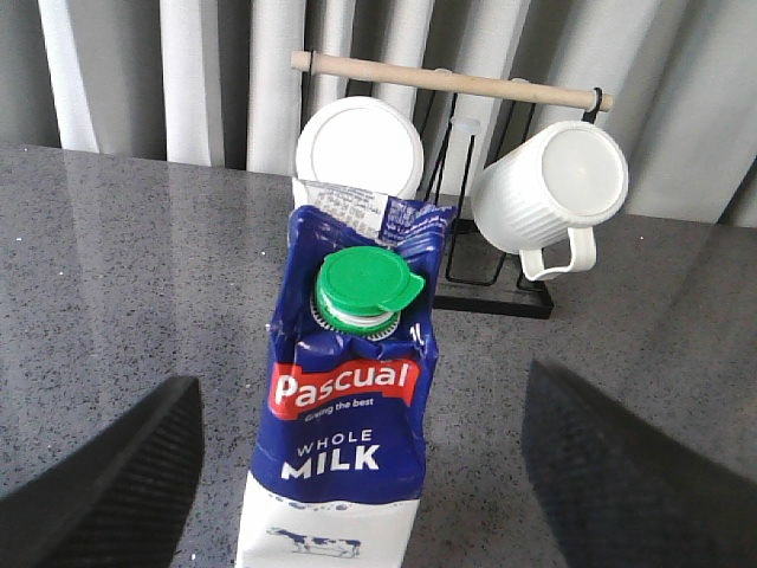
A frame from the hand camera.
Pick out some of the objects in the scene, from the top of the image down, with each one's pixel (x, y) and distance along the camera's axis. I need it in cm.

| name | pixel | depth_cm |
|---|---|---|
| white mug | [358, 142] | 38.1 |
| white mug | [570, 178] | 39.3 |
| blue milk carton | [336, 476] | 21.1 |

